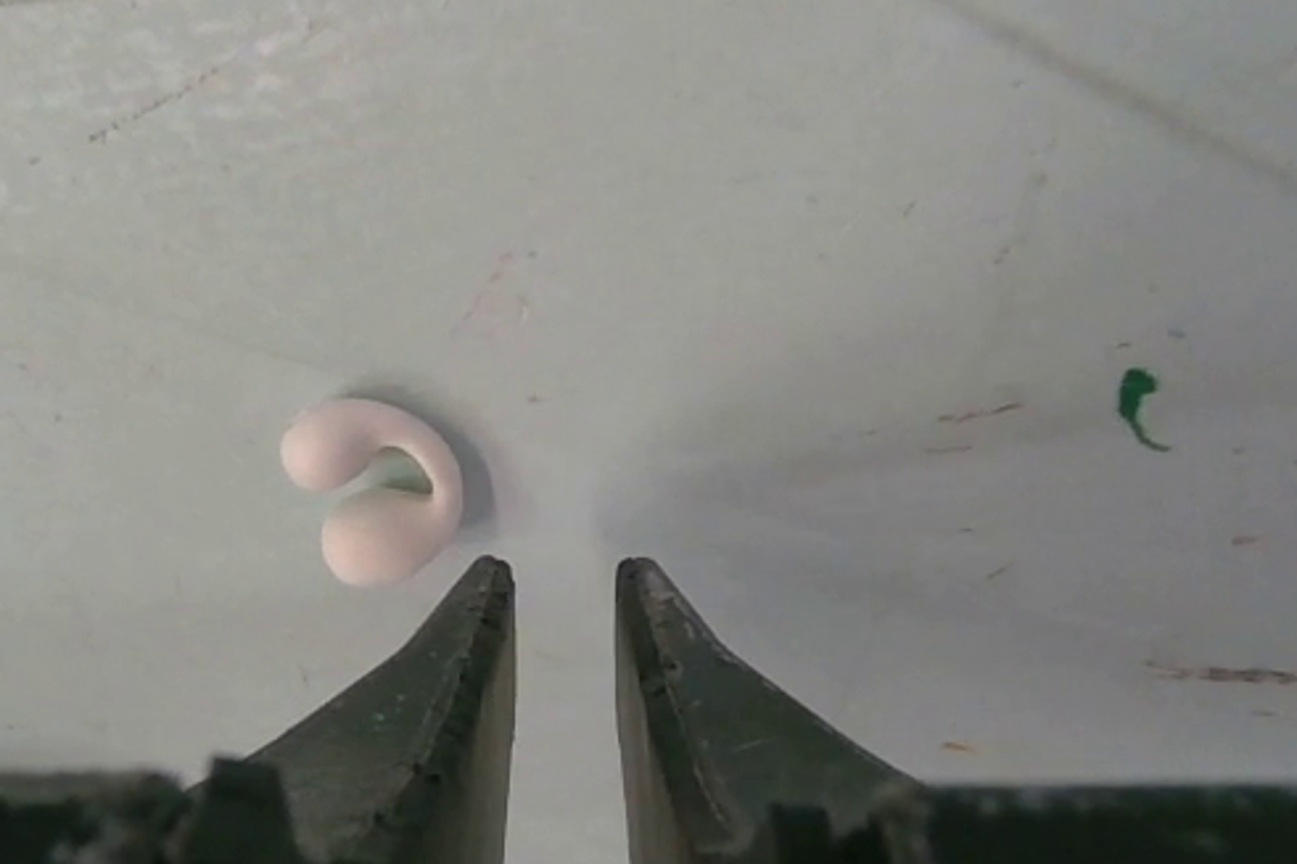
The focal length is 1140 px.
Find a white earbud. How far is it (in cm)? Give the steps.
Location: (386, 529)
Edge pixels: (342, 400), (417, 569)
Size in the image = √((417 - 342)² + (569 - 400)²) = 185 px
Real size ≈ 2.7 cm
Distance = focal length × real size / size in the image = 1140 × 2.7 / 185 = 16.6 cm
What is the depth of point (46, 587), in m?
0.200
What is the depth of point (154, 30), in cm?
13.9
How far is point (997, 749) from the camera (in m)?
0.172
